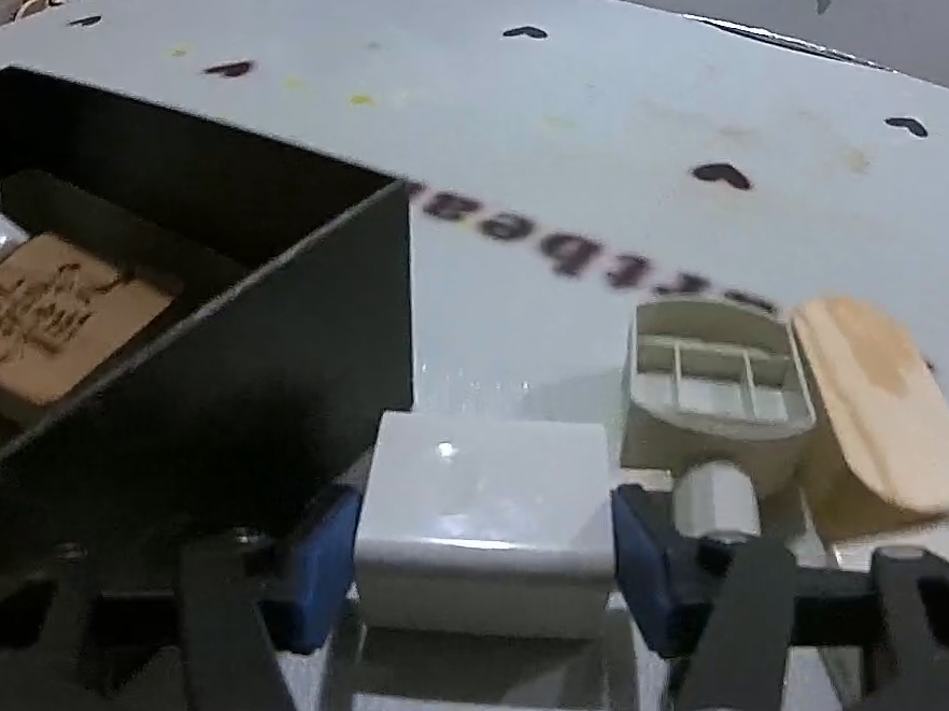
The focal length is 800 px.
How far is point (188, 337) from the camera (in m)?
0.132
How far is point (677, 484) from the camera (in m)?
0.183
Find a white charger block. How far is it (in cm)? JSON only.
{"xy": [486, 506], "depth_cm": 12.8}
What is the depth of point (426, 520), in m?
0.126
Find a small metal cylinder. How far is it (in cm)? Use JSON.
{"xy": [714, 497], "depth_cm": 17.0}
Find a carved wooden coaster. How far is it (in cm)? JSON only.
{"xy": [45, 317], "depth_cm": 20.7}
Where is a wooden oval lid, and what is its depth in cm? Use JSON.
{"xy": [879, 403], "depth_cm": 18.9}
